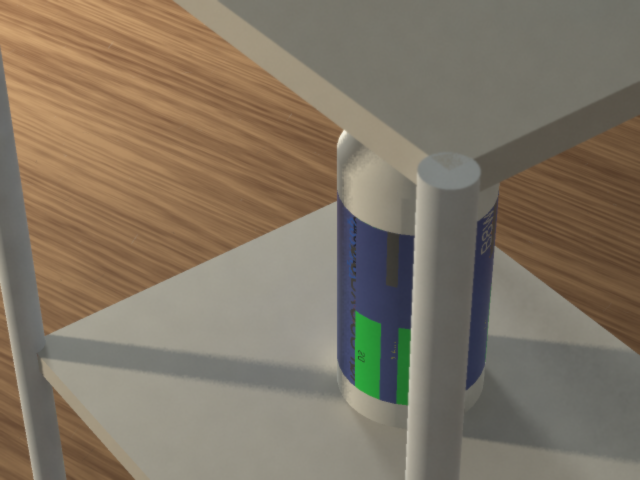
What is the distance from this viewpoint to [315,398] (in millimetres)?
762

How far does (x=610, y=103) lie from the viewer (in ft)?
1.506

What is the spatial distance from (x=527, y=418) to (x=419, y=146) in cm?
33.8

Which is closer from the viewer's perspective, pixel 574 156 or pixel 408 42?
pixel 408 42

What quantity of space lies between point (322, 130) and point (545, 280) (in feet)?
0.887

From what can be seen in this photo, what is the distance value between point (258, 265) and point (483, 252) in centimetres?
17.3

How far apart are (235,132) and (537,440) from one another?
743 millimetres

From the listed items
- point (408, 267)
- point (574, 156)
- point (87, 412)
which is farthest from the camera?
point (574, 156)

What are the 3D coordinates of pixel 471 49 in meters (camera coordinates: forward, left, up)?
(0.475, -0.044, 0.056)

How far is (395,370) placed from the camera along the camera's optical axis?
72.4cm

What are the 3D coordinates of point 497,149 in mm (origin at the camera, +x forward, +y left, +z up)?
(438, -48, 24)

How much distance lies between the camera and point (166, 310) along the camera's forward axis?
811 millimetres

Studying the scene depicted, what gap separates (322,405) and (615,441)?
135mm

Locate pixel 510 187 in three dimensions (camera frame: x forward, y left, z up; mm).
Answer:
(1373, -161, 44)

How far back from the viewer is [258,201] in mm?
1360

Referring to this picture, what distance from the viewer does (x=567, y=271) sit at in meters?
1.287

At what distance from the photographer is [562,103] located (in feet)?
1.488

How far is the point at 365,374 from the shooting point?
28.95 inches

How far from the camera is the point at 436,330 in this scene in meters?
0.454

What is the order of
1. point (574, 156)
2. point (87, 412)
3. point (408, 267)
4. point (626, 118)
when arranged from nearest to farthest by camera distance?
point (626, 118)
point (408, 267)
point (87, 412)
point (574, 156)

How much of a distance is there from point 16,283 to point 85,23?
0.861 metres
